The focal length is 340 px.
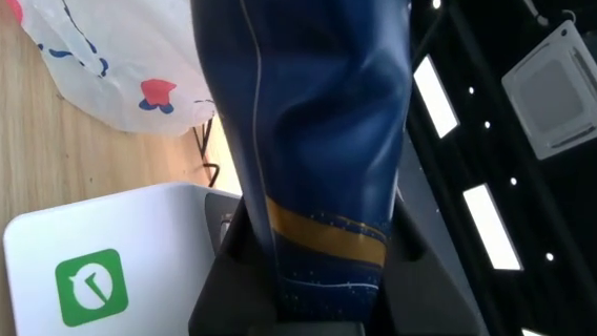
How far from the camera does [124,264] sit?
9.0 centimetres

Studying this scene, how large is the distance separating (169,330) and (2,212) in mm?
72

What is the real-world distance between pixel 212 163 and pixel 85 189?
32.6 centimetres

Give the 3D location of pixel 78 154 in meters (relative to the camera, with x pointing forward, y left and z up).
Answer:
(0.163, 0.107, 0.006)

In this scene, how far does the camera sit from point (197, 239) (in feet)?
0.350

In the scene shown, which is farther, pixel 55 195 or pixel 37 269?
pixel 55 195

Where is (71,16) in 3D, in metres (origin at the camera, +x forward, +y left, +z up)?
(0.121, 0.081, 0.054)

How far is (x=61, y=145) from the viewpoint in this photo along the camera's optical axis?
0.152 metres

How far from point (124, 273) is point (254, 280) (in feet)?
0.132

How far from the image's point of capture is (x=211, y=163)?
0.484 meters

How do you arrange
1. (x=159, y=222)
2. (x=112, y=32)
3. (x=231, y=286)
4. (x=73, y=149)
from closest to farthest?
(x=231, y=286)
(x=159, y=222)
(x=112, y=32)
(x=73, y=149)

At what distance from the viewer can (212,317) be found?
6.7cm

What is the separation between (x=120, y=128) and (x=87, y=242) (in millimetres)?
129

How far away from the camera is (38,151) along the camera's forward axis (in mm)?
136

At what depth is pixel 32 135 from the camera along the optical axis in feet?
0.442

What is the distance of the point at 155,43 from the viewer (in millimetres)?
134

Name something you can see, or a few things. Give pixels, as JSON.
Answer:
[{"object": "blue pouch", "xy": [311, 130]}]

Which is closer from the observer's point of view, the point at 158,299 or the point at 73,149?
the point at 158,299
